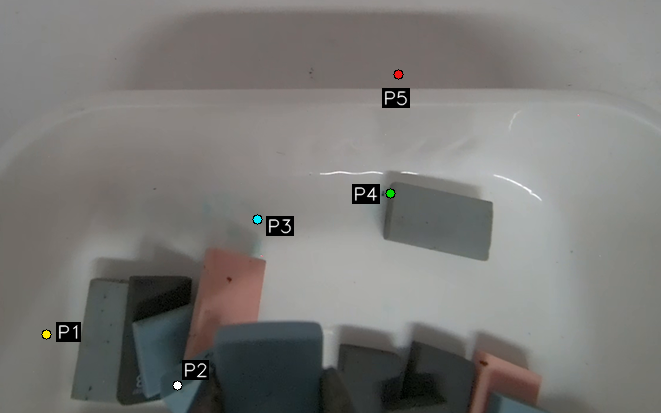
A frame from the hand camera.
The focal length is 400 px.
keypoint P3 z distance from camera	17.9 cm
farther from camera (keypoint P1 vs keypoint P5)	Keypoint P5
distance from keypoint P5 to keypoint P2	16.1 cm
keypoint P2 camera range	14.0 cm
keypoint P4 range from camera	18.7 cm
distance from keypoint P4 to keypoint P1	15.8 cm
